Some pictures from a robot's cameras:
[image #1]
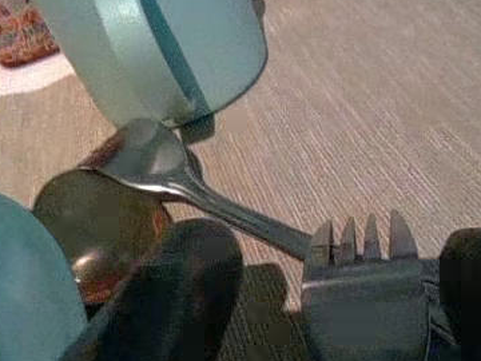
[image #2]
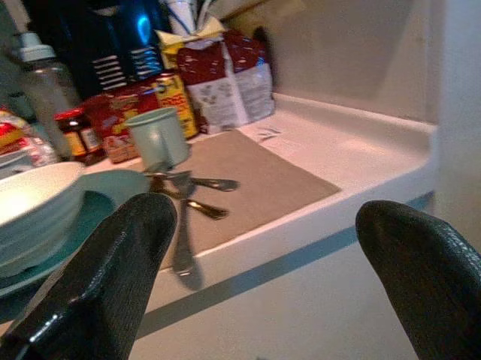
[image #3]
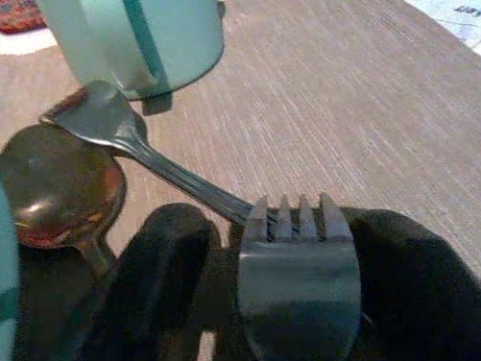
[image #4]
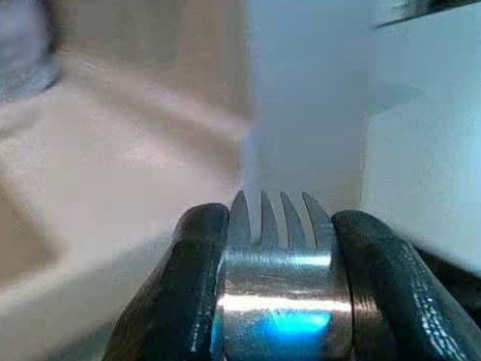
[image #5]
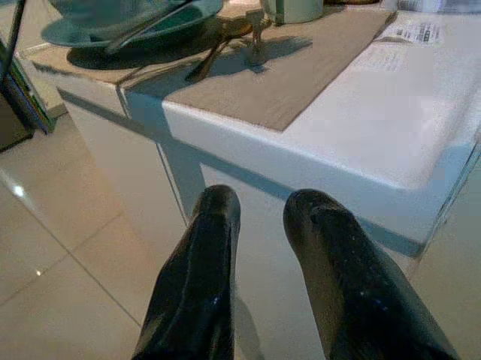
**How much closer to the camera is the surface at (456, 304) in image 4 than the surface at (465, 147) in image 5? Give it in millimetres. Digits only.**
81

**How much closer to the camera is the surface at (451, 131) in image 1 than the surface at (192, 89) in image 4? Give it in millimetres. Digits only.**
89

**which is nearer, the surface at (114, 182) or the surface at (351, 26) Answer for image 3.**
surface at (114, 182)

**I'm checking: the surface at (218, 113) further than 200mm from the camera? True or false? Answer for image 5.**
true

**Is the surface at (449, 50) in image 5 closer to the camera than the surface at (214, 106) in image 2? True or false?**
true

